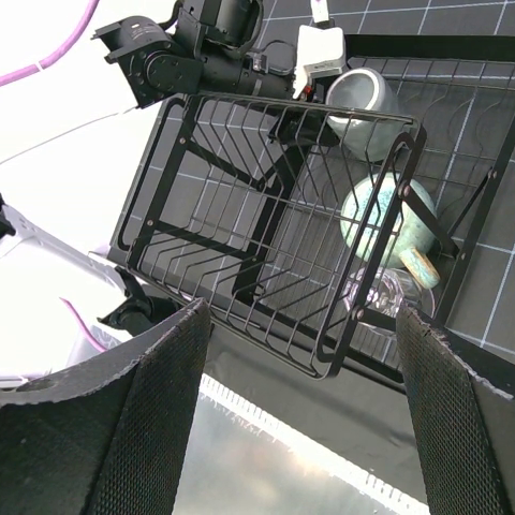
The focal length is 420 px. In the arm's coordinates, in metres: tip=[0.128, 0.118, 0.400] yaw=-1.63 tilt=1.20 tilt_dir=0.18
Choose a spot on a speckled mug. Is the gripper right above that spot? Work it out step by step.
Speckled mug: pixel (407, 251)
Going straight down, the gripper lands at: (483, 351)
Error right in the picture ≈ -0.052 m
Error up in the picture ≈ 0.100 m
Picture right, in the arm's axes = (cos(yaw), sin(yaw)) = (cos(-1.63), sin(-1.63)) = (-0.059, -0.998)
Picture up, in the arm's axes = (-sin(yaw), cos(yaw)) = (0.998, -0.059)
Move = error right * picture right + error up * picture up = -0.052 * (-0.059, -0.998) + 0.100 * (0.998, -0.059) = (0.103, 0.046) m
New position = tip + move = (0.128, 0.118) + (0.103, 0.046) = (0.231, 0.164) m
Length of the move = sqrt(0.103^2 + 0.046^2) = 0.113 m
Lined up (within 0.02 m)? 0.113 >= 0.02, so no
